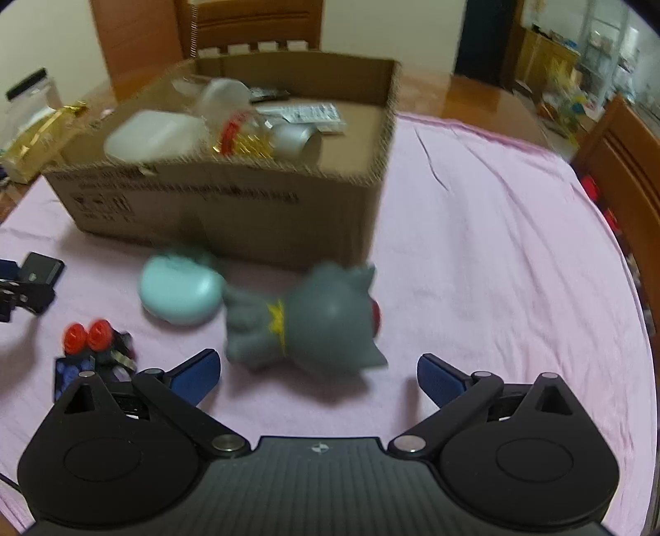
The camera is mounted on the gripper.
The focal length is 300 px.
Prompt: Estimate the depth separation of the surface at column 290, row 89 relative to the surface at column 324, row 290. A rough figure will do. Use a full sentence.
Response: Measured from the camera, the surface at column 290, row 89 sits behind the surface at column 324, row 290 by 18 cm.

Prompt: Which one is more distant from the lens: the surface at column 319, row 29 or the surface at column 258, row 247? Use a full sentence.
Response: For the surface at column 319, row 29 versus the surface at column 258, row 247, the deeper object is the surface at column 319, row 29.

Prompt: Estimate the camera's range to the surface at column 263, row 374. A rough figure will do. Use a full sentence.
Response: Measured from the camera, the surface at column 263, row 374 is 16 cm away.

